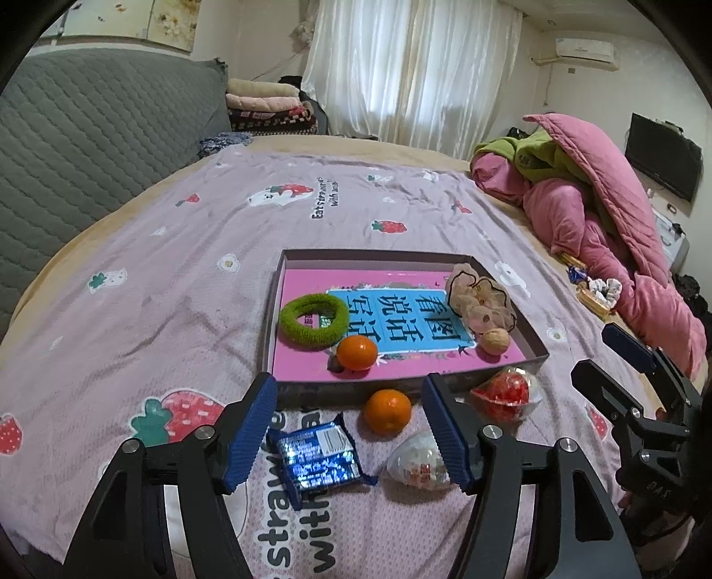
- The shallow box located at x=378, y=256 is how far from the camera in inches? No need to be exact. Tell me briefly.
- Maybe 16 inches.
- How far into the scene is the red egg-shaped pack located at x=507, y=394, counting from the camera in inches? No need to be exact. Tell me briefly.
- About 8 inches.
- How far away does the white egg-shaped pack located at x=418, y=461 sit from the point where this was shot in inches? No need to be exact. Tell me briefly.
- Approximately 7 inches.
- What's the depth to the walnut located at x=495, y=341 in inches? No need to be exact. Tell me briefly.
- Estimated at 11 inches.
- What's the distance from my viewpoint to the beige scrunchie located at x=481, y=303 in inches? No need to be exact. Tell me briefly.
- Its depth is about 13 inches.
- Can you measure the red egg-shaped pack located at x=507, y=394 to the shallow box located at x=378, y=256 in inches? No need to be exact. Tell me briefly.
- My estimate is 11 inches.
